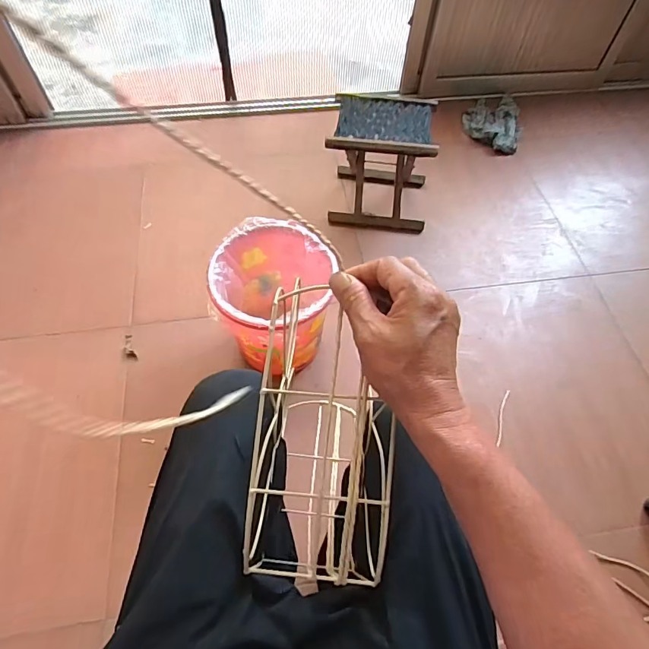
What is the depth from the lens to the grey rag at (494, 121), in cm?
149.1
